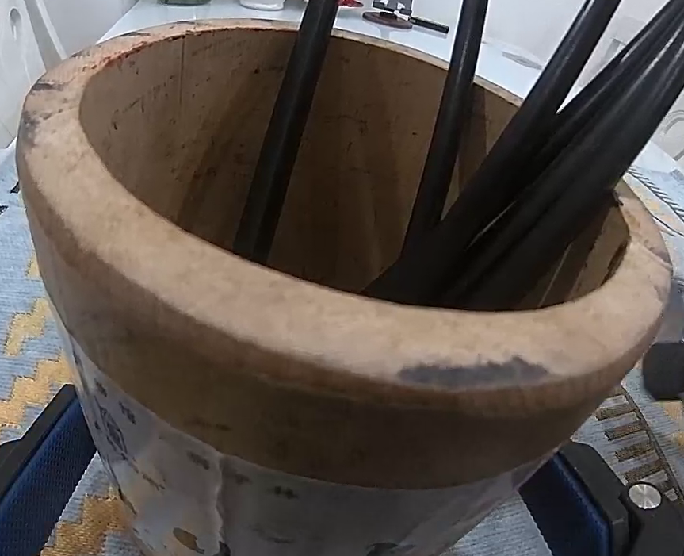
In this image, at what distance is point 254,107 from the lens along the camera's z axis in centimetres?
10.0

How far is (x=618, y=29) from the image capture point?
0.83 m

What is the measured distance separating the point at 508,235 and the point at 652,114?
0.110ft

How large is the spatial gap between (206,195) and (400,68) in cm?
5.2

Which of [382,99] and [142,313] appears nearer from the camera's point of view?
[142,313]

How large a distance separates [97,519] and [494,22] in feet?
3.75

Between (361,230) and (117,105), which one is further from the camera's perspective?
(361,230)

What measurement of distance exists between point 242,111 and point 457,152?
0.05 metres

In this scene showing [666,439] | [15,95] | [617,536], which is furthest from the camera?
[15,95]

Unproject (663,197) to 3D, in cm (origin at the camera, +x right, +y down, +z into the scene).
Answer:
(35.8, -8.2, 44.6)

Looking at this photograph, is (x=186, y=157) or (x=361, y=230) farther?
(x=361, y=230)

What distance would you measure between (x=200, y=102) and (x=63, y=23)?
0.77m

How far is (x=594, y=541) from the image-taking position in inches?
2.75

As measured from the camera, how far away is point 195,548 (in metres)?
0.07

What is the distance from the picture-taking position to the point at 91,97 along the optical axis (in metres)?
0.06

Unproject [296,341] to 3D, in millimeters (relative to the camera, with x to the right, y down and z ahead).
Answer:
(-3, 5, 34)

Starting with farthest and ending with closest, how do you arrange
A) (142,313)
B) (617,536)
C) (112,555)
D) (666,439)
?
(666,439) > (112,555) > (617,536) > (142,313)

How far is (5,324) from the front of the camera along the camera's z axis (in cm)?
16.1

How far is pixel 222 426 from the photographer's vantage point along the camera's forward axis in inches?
1.55

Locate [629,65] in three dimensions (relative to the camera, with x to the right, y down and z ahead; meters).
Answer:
(0.051, -0.035, 0.067)

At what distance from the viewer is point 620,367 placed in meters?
0.04

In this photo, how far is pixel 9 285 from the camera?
17.5 cm

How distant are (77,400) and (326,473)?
0.08m
